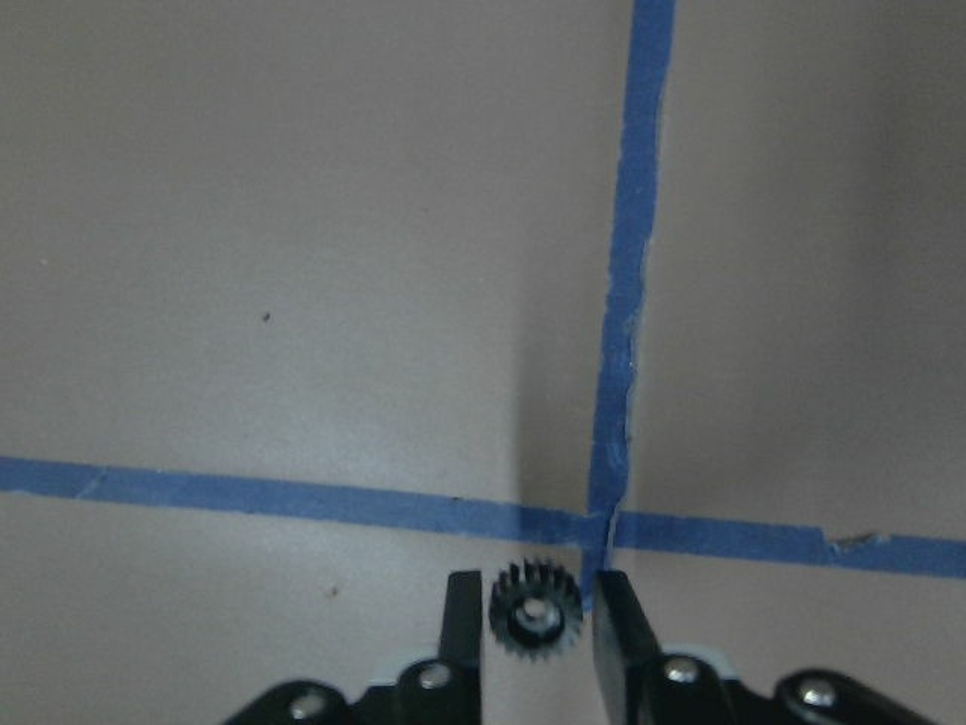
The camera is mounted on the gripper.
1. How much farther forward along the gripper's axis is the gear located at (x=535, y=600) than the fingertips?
0.8 centimetres.
